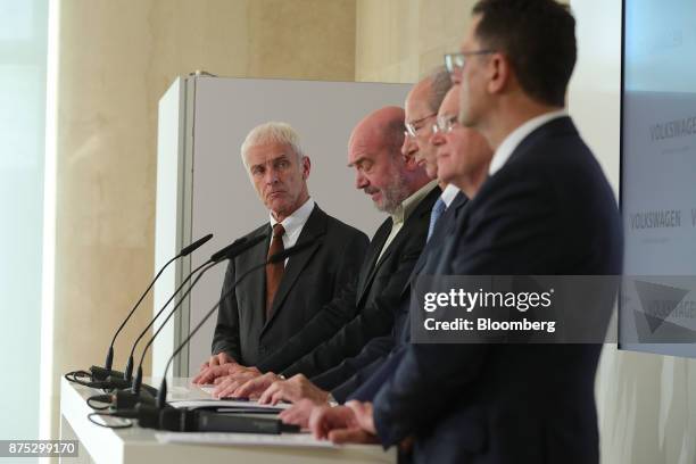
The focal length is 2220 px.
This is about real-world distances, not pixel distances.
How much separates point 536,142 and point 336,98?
22.4ft

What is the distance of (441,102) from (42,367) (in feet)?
30.7

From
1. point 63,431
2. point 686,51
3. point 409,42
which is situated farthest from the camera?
point 409,42

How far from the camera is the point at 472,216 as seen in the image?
4.46 meters

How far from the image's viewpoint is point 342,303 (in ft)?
26.3

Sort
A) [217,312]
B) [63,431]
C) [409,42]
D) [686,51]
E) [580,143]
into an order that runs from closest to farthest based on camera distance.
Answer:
1. [580,143]
2. [686,51]
3. [63,431]
4. [217,312]
5. [409,42]

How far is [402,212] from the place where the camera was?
751 cm

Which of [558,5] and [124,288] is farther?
[124,288]

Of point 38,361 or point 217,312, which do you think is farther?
point 38,361

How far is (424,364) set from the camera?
4.36 metres

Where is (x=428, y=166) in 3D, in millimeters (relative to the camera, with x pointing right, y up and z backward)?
(244, 199, -6758)

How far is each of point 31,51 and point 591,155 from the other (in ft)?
37.9

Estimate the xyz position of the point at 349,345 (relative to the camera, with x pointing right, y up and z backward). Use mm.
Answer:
(6, -369, -7258)

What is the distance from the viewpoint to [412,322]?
4.80 meters

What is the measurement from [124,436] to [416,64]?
9334 mm

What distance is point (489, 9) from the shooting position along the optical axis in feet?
15.5

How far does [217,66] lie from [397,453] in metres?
11.5

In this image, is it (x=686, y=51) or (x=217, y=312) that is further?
(x=217, y=312)

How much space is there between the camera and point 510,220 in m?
4.29

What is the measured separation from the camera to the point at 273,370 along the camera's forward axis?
8.00m

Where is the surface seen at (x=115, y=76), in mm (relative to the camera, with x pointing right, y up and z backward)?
(-1632, 1089, -15602)

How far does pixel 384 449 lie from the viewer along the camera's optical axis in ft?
15.1

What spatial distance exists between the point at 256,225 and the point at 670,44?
14.7 feet
